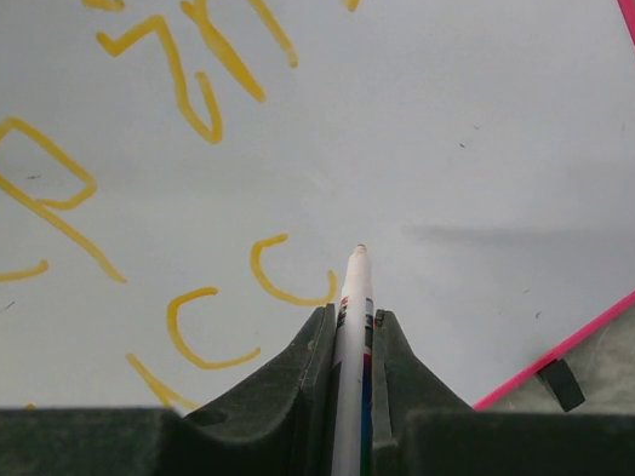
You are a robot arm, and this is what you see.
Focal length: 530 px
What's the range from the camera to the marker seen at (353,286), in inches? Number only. 6.0
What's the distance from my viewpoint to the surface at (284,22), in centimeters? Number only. 18.4
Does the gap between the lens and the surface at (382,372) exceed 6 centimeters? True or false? True.
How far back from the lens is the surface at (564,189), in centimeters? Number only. 22.2
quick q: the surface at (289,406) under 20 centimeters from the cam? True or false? True.
